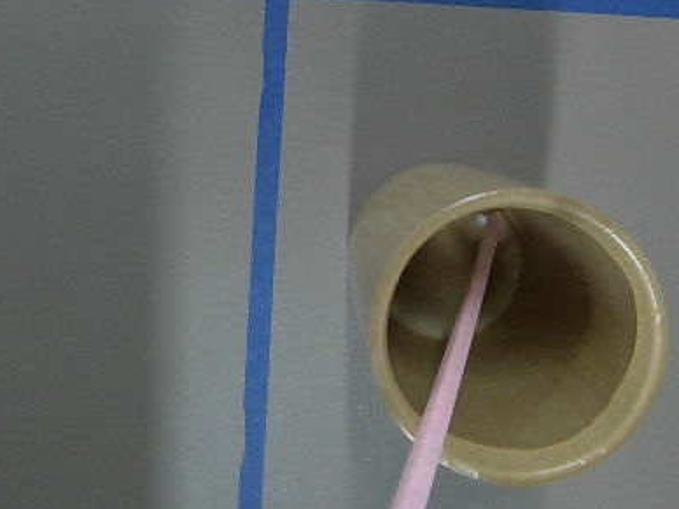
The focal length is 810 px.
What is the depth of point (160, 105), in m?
0.336
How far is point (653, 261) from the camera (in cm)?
35.2
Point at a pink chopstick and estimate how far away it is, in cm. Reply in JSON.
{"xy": [433, 424], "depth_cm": 21.3}
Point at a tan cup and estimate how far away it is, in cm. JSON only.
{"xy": [518, 326], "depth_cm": 31.8}
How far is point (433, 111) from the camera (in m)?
0.343
